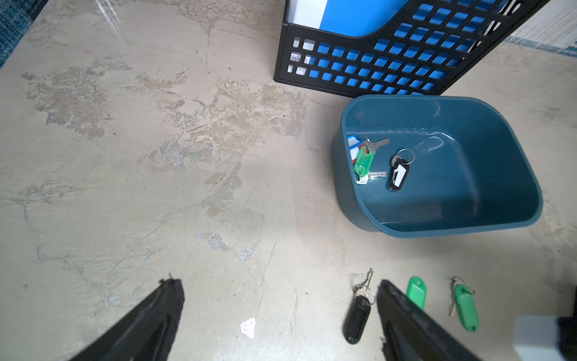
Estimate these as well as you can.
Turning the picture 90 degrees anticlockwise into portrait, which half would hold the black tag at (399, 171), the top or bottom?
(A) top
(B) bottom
(A) top
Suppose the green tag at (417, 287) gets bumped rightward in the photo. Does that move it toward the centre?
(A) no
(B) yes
(A) no
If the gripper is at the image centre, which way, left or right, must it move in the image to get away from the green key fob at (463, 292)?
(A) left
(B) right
(A) left
